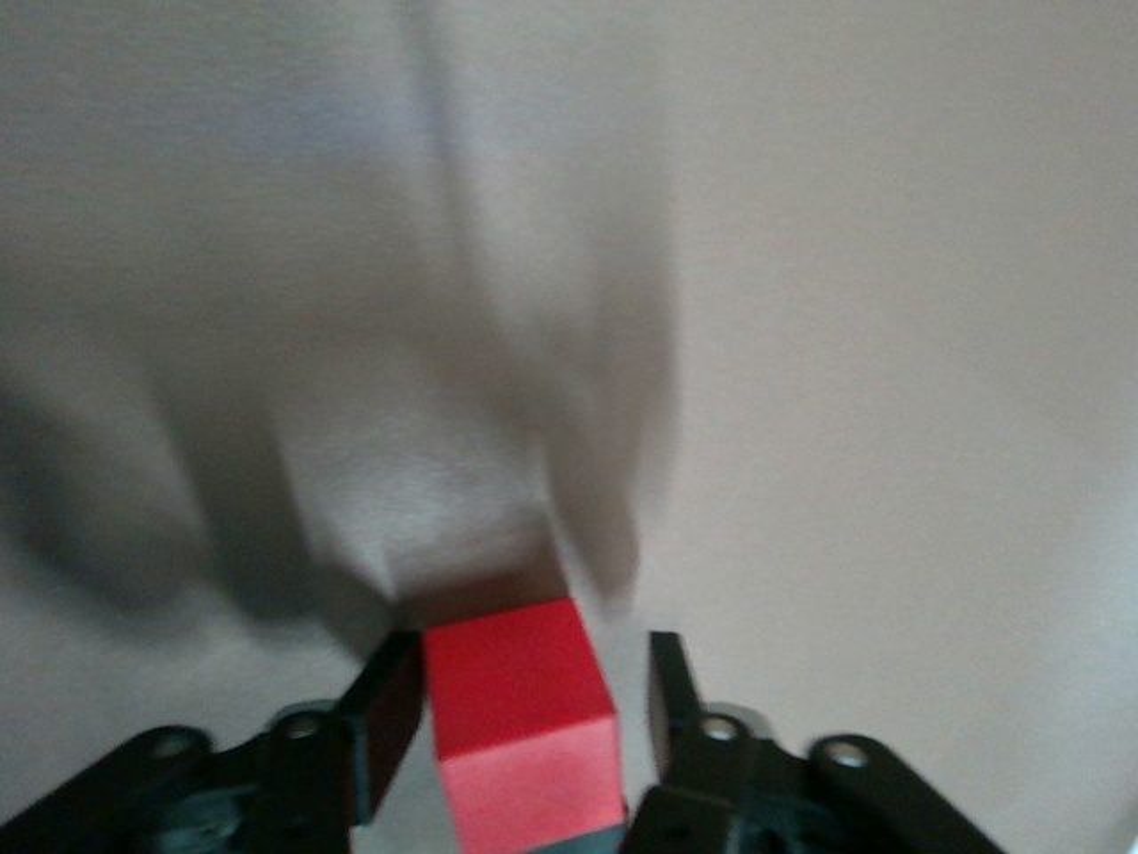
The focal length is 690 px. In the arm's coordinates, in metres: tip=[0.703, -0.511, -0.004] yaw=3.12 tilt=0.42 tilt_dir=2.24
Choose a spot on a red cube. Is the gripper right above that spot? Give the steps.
Red cube: pixel (521, 730)
Going straight down, the gripper lands at: (531, 695)
Offset right in the image: about -0.008 m
Offset up in the image: about 0.024 m, ignoring height (the point only appears below the landing spot because of the viewpoint)
Image right, in the arm's axes = (cos(yaw), sin(yaw)) = (cos(3.12), sin(3.12)) = (-1.000, 0.022)
Image up, in the arm's axes = (-sin(yaw), cos(yaw)) = (-0.022, -1.000)
Move = offset right * image right + offset up * image up = -0.008 * (-1.000, 0.022) + 0.024 * (-0.022, -1.000) = (0.007, -0.024) m
Goal = tip + move = (0.703, -0.511) + (0.007, -0.024) = (0.710, -0.535) m
Distance to move = sqrt(0.007^2 + (-0.024)^2) = 0.025 m
Lined up (within 0.02 m)? 0.025 >= 0.02, so no
